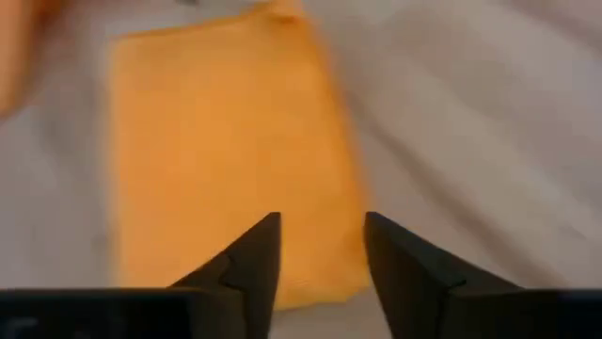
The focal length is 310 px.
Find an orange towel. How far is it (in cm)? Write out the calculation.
Pixel: (230, 147)
Edge pixels: (113, 163), (350, 152)
Size in pixels = sqrt((350 - 113)^2 + (163 - 152)^2) = 237 px
True size ≈ 16.1 cm
Depth = focal length * true size / size in pixels = 310 * 16.1 / 237 = 21.1 cm
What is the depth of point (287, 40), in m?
0.22
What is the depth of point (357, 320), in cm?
16.0
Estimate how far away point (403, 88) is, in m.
0.19
